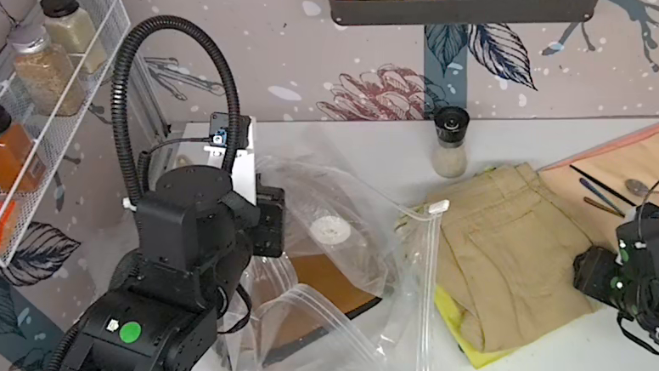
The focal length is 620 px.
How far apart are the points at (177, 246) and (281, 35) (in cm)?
75.8
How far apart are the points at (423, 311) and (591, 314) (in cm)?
24.6
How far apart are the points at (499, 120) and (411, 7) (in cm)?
41.5
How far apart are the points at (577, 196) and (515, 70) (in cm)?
28.5
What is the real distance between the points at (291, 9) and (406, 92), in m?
0.28
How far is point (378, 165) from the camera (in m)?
1.16
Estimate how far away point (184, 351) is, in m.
0.45
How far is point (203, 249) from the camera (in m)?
0.48
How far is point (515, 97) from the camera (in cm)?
125.7
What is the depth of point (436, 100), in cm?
125.4
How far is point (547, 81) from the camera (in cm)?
123.7
